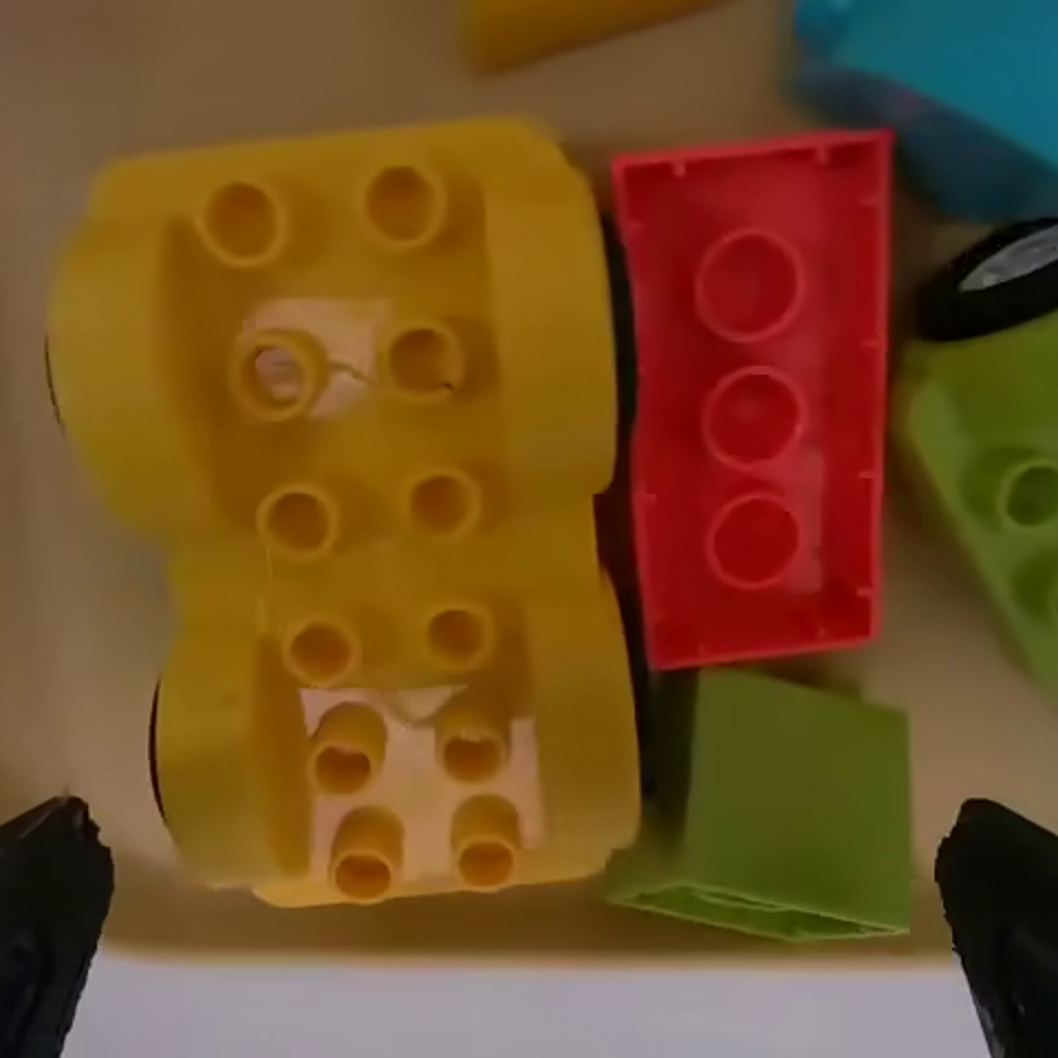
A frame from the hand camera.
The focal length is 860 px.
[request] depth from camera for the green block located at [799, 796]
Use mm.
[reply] 113 mm
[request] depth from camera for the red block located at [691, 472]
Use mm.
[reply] 110 mm
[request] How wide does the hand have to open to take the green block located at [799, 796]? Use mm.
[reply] 33 mm
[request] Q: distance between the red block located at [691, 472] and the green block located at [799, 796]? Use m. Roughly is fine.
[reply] 0.05 m
